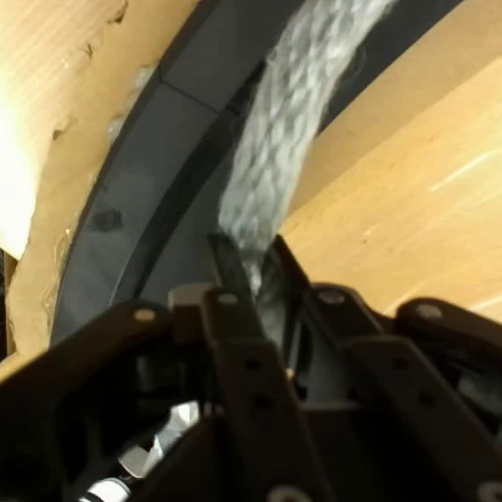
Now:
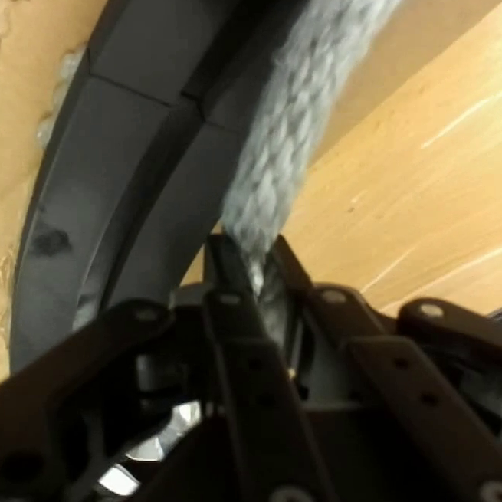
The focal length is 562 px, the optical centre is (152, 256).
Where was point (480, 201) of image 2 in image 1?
[484, 247]
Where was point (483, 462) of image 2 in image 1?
on the gripper
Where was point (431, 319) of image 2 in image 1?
on the gripper
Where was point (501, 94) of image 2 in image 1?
out of view
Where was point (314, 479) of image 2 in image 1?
on the gripper
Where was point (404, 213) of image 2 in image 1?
[413, 250]
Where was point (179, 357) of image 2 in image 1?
on the gripper
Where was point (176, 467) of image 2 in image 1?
on the gripper
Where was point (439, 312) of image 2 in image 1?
on the gripper
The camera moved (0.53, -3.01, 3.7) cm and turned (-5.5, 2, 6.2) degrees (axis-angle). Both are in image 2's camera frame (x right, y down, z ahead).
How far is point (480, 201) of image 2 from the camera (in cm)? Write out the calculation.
Same point in image 1: (484, 247)
Lens distortion: small
With the camera's turn undone = (484, 247) rotated by (5.5, -2, -6.2) degrees = (455, 159)
Disparity in y = 159 - 201 = -42 px
Pixels from centre = 159 - 256 = -97 px
Depth = (focal length × move down - pixels from centre × move ahead) / disparity = (562 × (-3.01) - (-97) × 3.7) / (-42) = (-1691.62 - (-358.9)) / (-42) = -1332.72 / (-42) = 31.7 cm
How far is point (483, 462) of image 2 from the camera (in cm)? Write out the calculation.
Same point in image 1: it moves with the camera, so can't triangulate
Depth ≈ 7.2 cm
